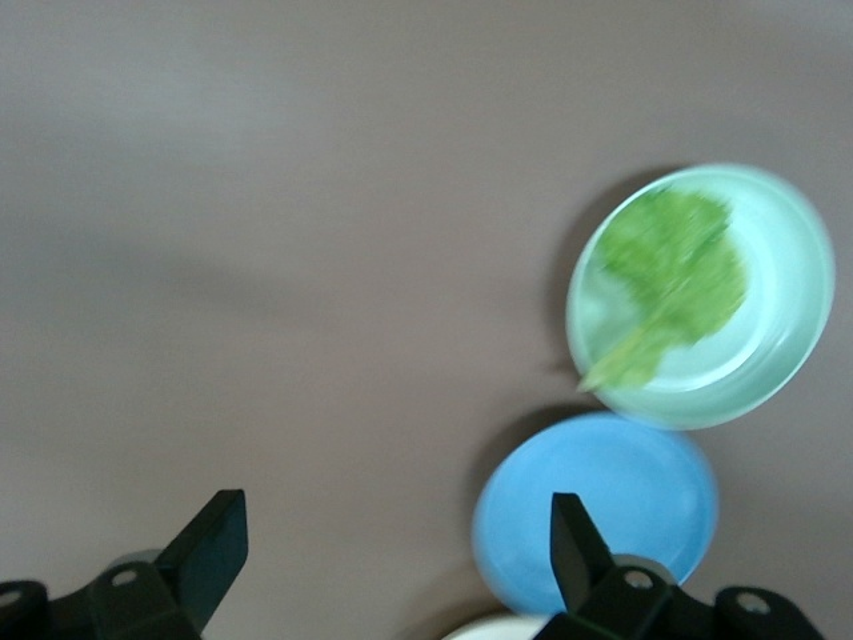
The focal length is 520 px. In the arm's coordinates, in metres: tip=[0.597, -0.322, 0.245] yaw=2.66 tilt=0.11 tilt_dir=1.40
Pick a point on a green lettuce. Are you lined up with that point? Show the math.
Green lettuce: at (668, 247)
Going straight down, the gripper lands at: (406, 342)
Offset right in the image ≈ 0.200 m
Offset up in the image ≈ 0.071 m
Image right, in the arm's axes = (cos(yaw), sin(yaw)) = (cos(2.66), sin(2.66)) = (-0.886, 0.463)
Image up, in the arm's axes = (-sin(yaw), cos(yaw)) = (-0.463, -0.886)
Move = offset right · image right + offset up · image up = 0.200 · (-0.886, 0.463) + 0.071 · (-0.463, -0.886) = (-0.210, 0.030) m
New position = tip + move = (0.597, -0.322) + (-0.210, 0.030) = (0.387, -0.292) m
Length of the move = √((-0.210)² + 0.030²) = 0.212 m
Lined up (within 0.02 m)? 0.212 ≥ 0.02, so no
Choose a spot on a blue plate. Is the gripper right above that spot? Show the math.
Blue plate: at (644, 483)
Going straight down, the gripper lands at: (406, 342)
Offset right in the image ≈ 0.200 m
Offset up in the image ≈ -0.129 m
Image right, in the arm's axes = (cos(yaw), sin(yaw)) = (cos(2.66), sin(2.66)) = (-0.886, 0.463)
Image up, in the arm's axes = (-sin(yaw), cos(yaw)) = (-0.463, -0.886)
Move = offset right · image right + offset up · image up = 0.200 · (-0.886, 0.463) + (-0.129) · (-0.463, -0.886) = (-0.117, 0.207) m
New position = tip + move = (0.597, -0.322) + (-0.117, 0.207) = (0.480, -0.115) m
Length of the move = √((-0.117)² + 0.207²) = 0.238 m
Lined up (within 0.02 m)? 0.238 ≥ 0.02, so no
